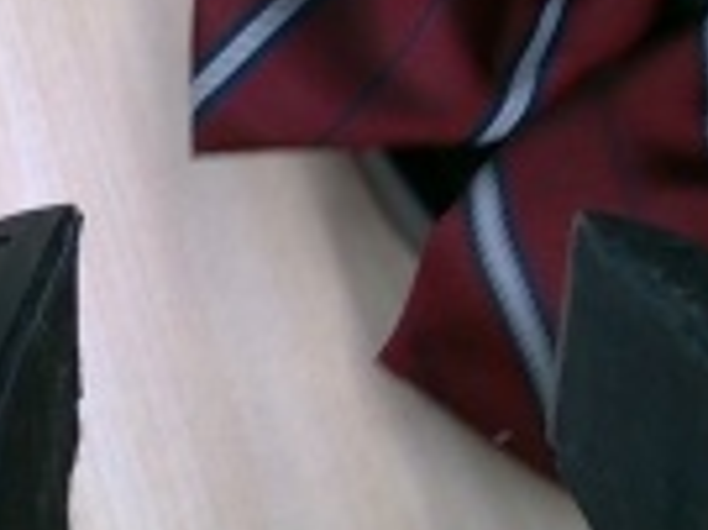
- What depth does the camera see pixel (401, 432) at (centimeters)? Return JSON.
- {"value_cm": 20.0}
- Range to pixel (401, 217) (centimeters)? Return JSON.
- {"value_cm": 19.5}
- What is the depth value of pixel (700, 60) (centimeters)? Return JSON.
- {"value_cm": 17.7}
